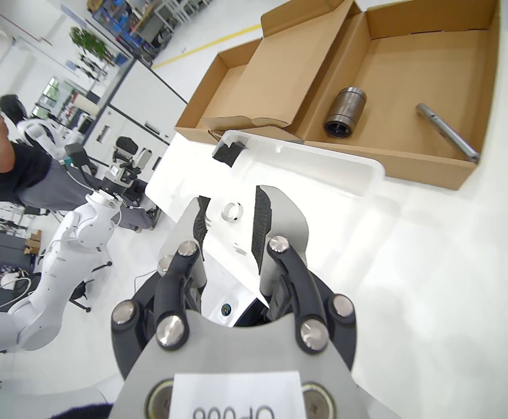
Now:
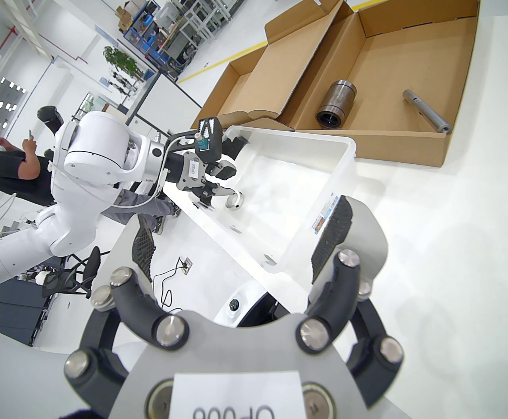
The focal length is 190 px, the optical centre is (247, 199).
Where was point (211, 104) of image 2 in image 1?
[198, 99]
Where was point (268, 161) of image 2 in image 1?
[268, 169]
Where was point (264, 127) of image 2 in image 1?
[269, 135]
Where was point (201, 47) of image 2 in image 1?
[178, 31]
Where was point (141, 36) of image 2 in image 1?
[112, 16]
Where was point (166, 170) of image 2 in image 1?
moved
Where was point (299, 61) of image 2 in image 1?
[303, 61]
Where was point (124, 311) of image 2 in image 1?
on the gripper
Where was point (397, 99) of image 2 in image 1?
[409, 112]
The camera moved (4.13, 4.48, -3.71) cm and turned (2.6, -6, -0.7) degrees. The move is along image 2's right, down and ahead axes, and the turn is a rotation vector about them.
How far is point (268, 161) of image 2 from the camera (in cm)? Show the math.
In image 1: (268, 169)
Lens distortion: small
Without the rotation = (268, 169) rotated by (-2.6, 6, 0.7) degrees = (289, 178)
Parallax in x = 289 - 268 = 21 px
Pixels from centre = 289 - 247 = 42 px
Depth = (focal length * move right - pixels from centre * move ahead) / parallax = (190 * 4.13 - 42 * (-3.71)) / 21 = (784.7 - (-155.82)) / 21 = 940.52 / 21 = 44.8 cm
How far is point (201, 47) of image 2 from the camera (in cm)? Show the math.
In image 1: (178, 31)
Lens distortion: too large to triangulate
Depth by eye: about 459.5 cm
